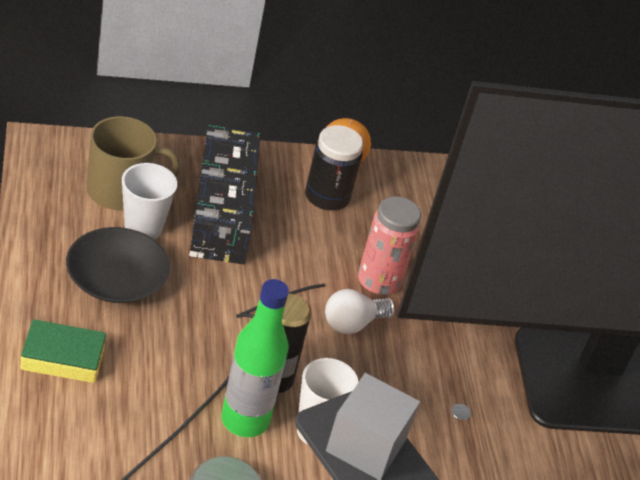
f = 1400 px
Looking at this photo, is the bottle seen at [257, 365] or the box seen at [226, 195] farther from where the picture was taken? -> The box.
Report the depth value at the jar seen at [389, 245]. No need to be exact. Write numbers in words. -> One hundred eighty-two centimetres.
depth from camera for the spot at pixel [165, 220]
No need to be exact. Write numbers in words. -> One hundred eighty-eight centimetres.
